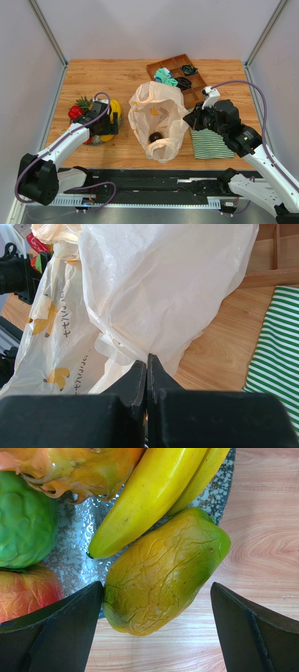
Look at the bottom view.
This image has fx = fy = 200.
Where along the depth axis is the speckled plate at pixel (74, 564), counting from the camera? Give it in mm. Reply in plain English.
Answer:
The depth of the speckled plate at pixel (74, 564) is 192 mm.
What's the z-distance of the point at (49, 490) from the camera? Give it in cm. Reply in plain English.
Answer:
From where the picture was taken, the point at (49, 490) is about 10.6 cm away.
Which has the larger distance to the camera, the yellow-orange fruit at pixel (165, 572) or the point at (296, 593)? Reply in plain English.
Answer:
In this photo, of the yellow-orange fruit at pixel (165, 572) and the point at (296, 593), the more distant one is the point at (296, 593).
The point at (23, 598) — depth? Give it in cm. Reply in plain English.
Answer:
Looking through the camera, the point at (23, 598) is about 13.4 cm away.
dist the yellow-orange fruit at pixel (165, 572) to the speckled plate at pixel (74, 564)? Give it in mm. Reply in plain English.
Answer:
A string stretched from the yellow-orange fruit at pixel (165, 572) to the speckled plate at pixel (74, 564) would measure 104 mm.
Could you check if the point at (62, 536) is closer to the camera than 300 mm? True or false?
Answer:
True
